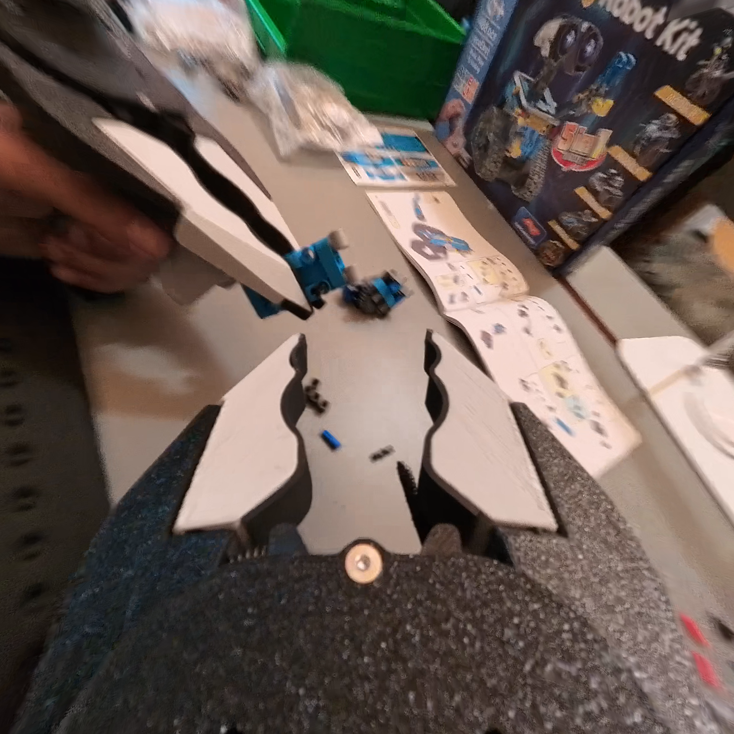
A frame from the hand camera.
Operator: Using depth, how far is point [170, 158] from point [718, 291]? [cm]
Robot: 345.5cm.
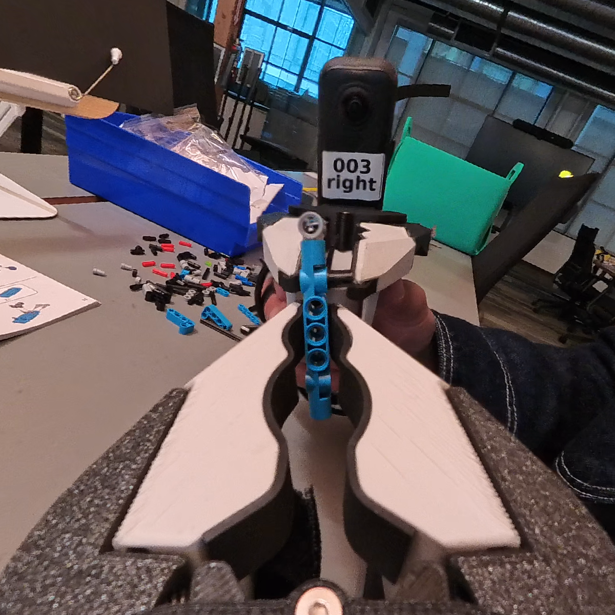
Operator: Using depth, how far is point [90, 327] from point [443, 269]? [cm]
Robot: 89.0cm.
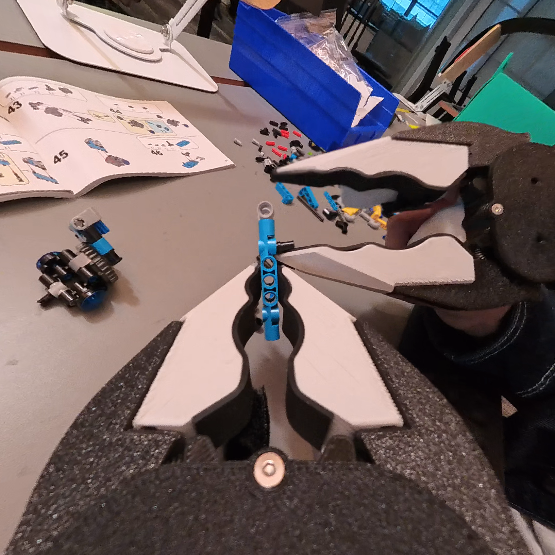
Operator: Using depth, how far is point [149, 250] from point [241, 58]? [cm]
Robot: 49.3cm.
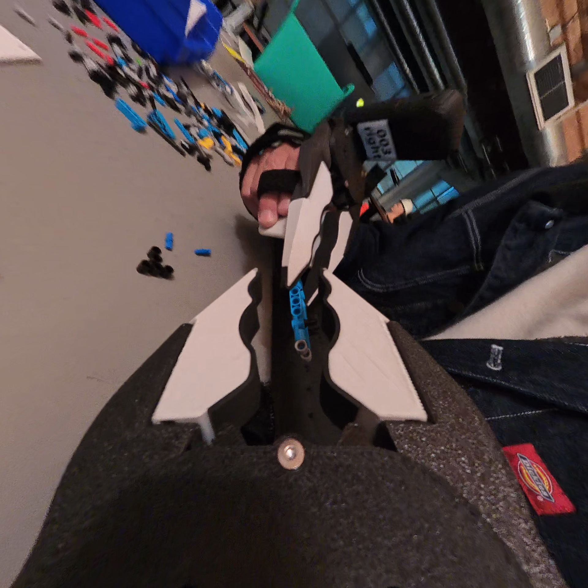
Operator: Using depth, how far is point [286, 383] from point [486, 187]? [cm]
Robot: 38.3cm.
